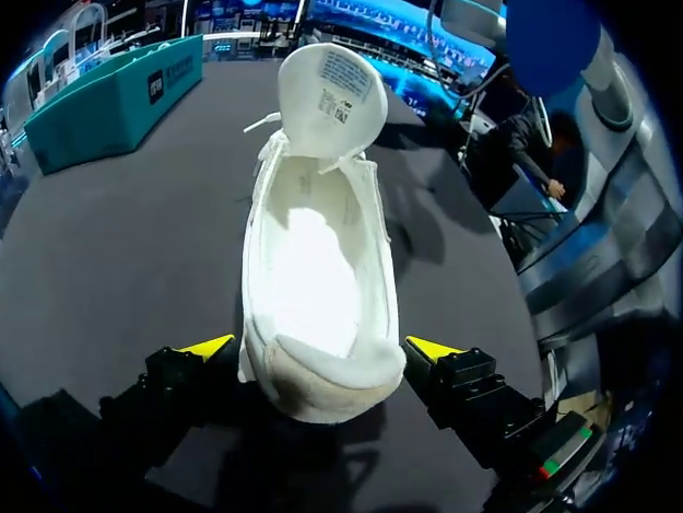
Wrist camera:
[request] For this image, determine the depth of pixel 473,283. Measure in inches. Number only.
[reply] 10.1
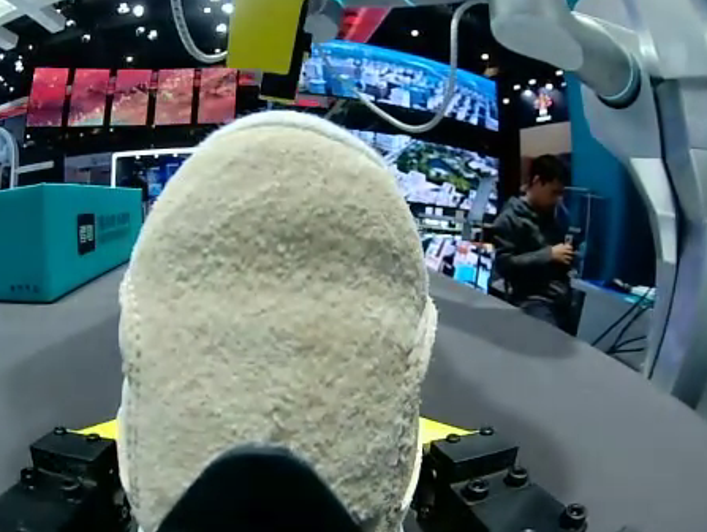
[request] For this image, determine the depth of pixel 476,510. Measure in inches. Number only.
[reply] 2.0
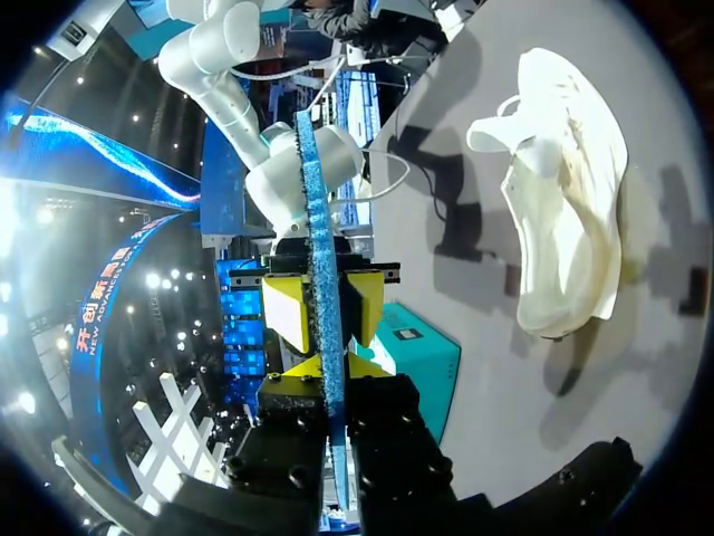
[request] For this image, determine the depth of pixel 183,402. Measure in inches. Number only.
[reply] 145.0
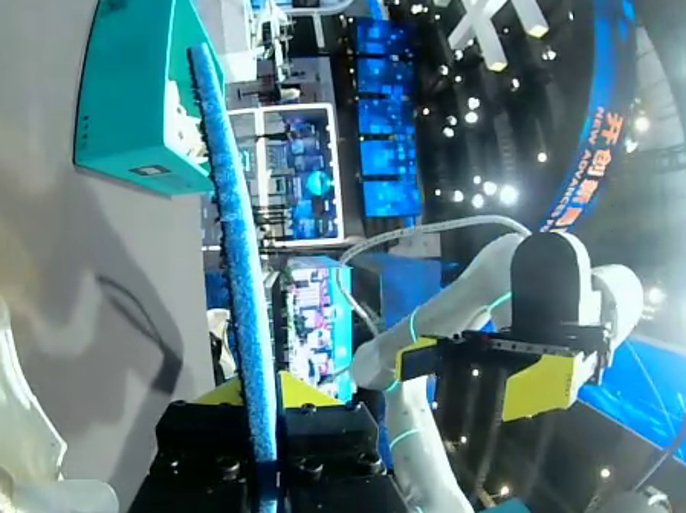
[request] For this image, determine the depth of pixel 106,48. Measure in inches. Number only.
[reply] 11.3
